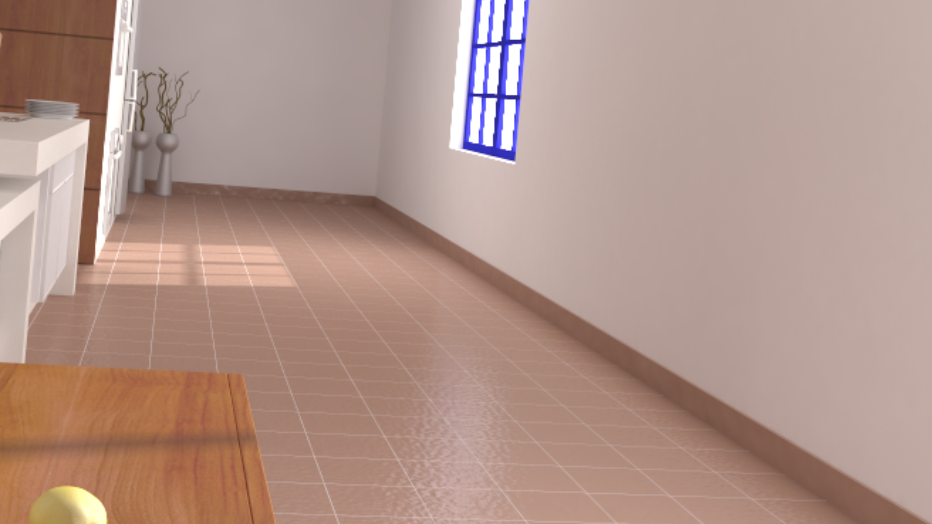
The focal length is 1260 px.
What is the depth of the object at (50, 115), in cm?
560.2
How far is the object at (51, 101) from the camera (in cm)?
560.2
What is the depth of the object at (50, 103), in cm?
560.2
